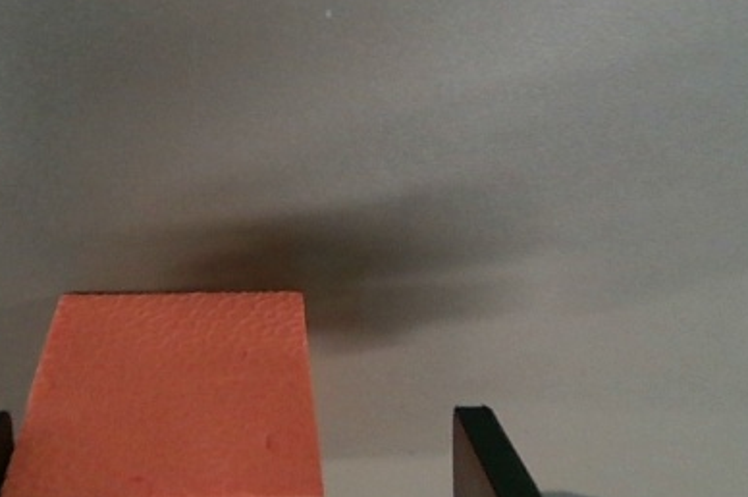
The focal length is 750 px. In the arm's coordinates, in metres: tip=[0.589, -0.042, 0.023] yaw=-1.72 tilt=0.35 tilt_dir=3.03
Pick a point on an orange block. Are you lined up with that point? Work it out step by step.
Orange block: at (160, 490)
Spot straight below the gripper: (235, 422)
Error right in the image ≈ -0.013 m
Error up in the image ≈ 0.013 m, ignoring height (the point only appears below the landing spot because of the viewpoint)
Image right, in the arm's axes = (cos(yaw), sin(yaw)) = (cos(-1.72), sin(-1.72)) = (-0.149, -0.989)
Image up, in the arm's axes = (-sin(yaw), cos(yaw)) = (0.989, -0.149)
Move = error right × image right + error up × image up = -0.013 × (-0.149, -0.989) + 0.013 × (0.989, -0.149) = (0.015, 0.011) m
New position = tip + move = (0.589, -0.042) + (0.015, 0.011) = (0.604, -0.031) m
Length of the move = √(0.015² + 0.011²) = 0.019 m
Lined up (within 0.02 m)? 0.019 < 0.02, so yes
